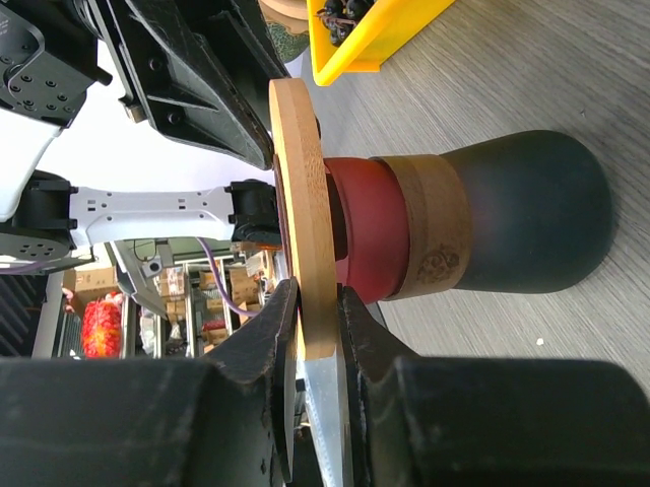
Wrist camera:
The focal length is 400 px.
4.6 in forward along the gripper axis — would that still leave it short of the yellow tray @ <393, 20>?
yes

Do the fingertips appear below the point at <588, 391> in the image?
no

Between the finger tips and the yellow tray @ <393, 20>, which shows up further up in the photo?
the yellow tray @ <393, 20>

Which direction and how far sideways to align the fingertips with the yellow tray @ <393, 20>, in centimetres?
right by 4.9 cm

